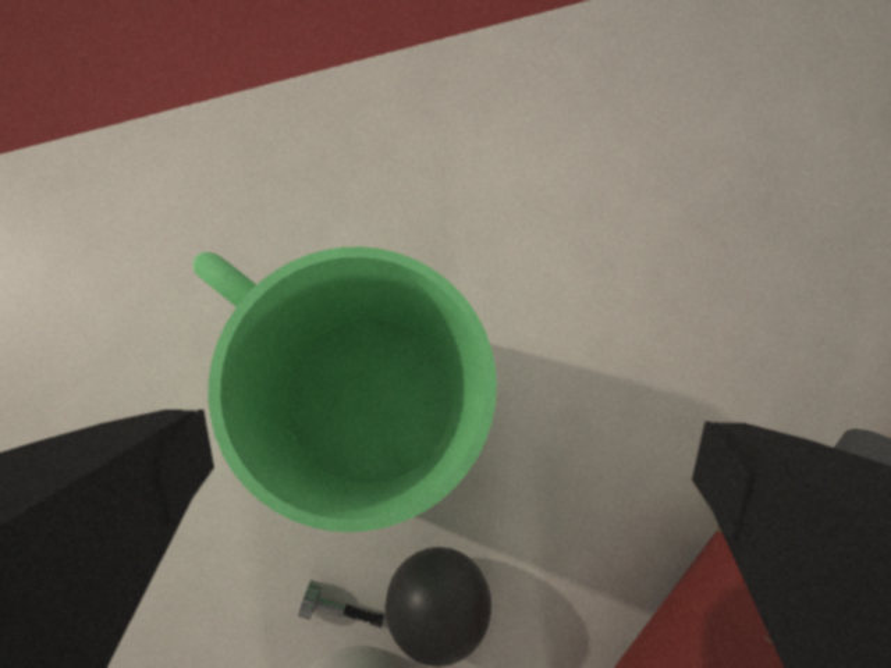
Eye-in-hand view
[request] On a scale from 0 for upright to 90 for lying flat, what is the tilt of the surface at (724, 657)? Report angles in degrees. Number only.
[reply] 47
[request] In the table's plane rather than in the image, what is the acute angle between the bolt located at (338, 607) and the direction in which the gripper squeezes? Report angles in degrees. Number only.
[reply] 16
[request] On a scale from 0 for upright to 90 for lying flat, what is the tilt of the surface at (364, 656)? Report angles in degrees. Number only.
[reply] 6
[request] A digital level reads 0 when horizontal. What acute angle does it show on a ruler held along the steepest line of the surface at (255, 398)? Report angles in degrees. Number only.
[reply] 89
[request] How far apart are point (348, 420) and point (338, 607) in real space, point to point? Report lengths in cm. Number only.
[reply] 8
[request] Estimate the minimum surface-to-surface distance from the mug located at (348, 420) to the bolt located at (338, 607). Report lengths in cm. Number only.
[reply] 4
